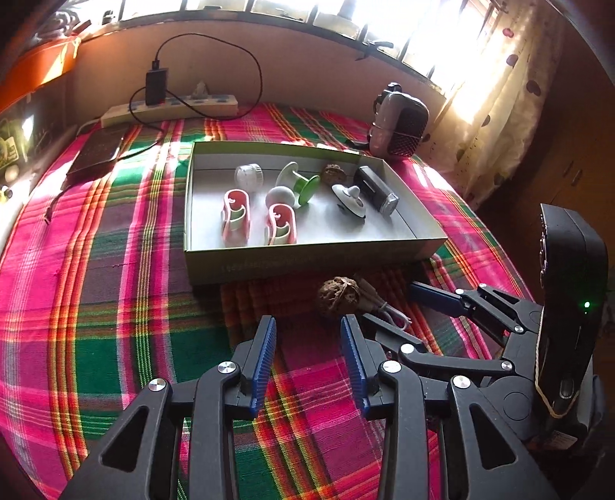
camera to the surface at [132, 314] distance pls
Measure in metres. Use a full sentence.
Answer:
The range from the camera to the surface at [132, 314] is 0.121 m.
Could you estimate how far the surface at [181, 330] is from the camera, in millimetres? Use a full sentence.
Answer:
From the lens, the surface at [181, 330] is about 127 mm away.
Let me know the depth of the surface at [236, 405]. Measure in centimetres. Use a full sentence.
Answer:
Looking through the camera, the surface at [236, 405] is about 6.4 cm away.
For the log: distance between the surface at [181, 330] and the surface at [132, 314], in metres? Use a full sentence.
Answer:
The estimated distance from the surface at [132, 314] to the surface at [181, 330] is 0.038 m.
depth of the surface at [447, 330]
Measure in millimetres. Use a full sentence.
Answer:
The distance from the camera to the surface at [447, 330] is 188 mm.
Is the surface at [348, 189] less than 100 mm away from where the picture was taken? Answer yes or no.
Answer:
No
